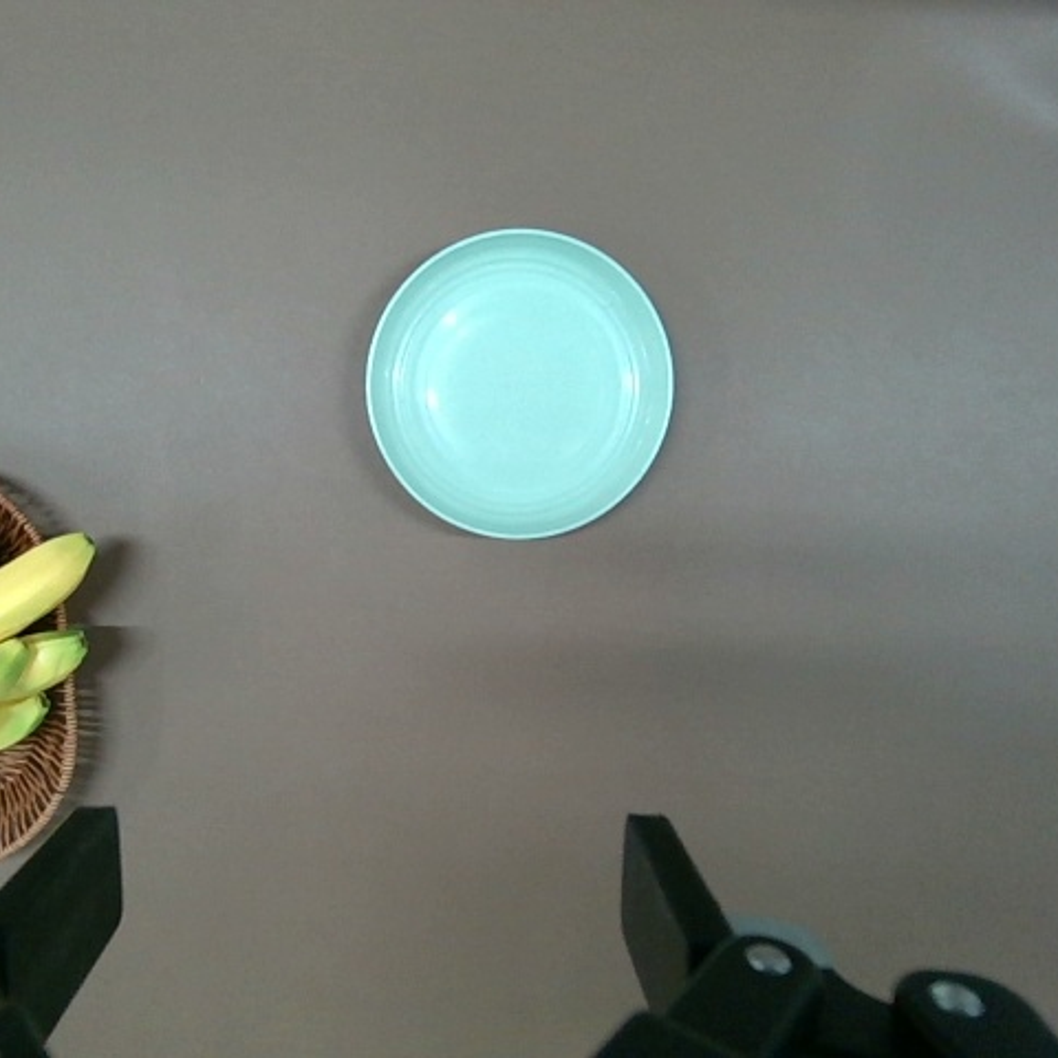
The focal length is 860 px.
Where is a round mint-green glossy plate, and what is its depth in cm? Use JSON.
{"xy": [521, 384], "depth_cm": 57.1}
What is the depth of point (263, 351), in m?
0.57
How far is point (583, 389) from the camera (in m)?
0.57
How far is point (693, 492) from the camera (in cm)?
58.4
